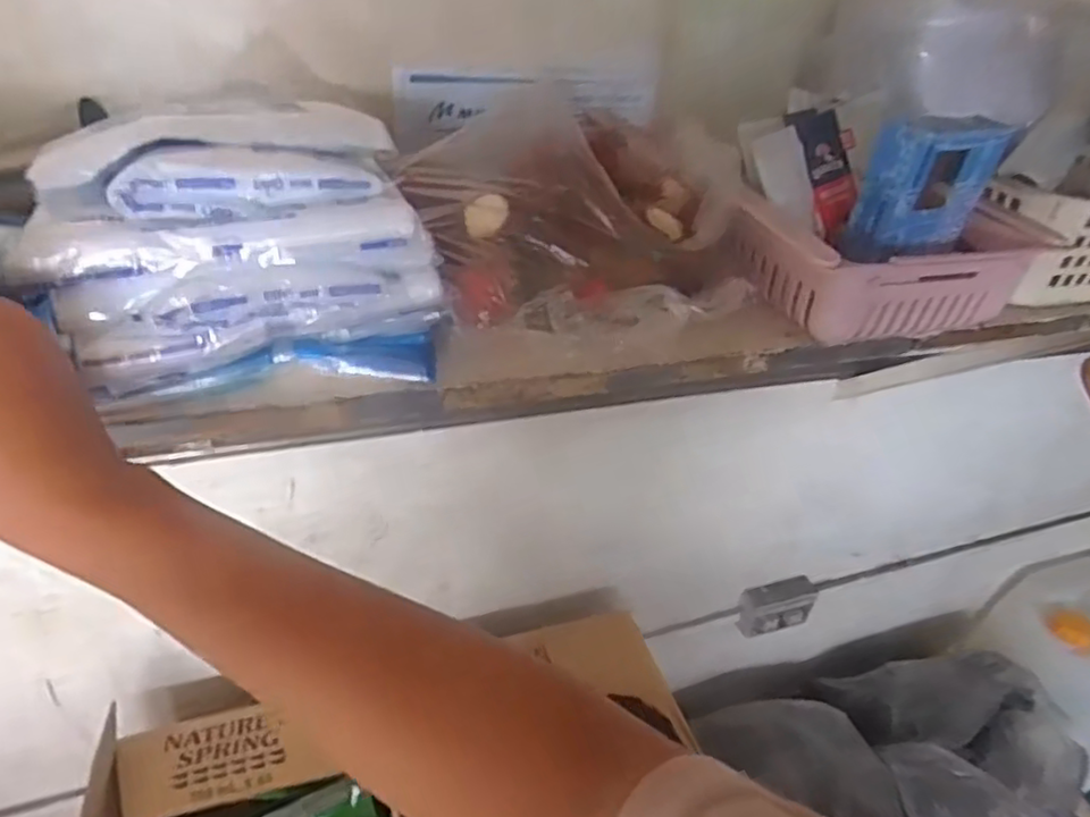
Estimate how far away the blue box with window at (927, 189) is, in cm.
45.8
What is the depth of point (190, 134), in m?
0.326
